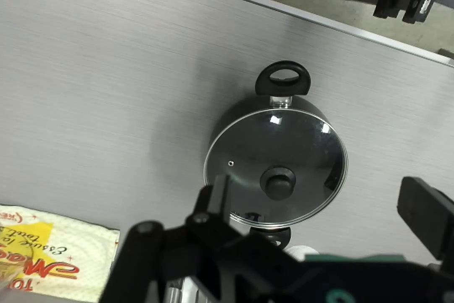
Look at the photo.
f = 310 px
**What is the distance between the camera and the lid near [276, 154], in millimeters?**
520 mm

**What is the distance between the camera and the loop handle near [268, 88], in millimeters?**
469 mm

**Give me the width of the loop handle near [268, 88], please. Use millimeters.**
55 mm

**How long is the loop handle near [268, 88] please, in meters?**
0.081 m

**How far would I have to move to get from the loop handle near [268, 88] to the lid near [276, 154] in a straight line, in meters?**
0.114 m

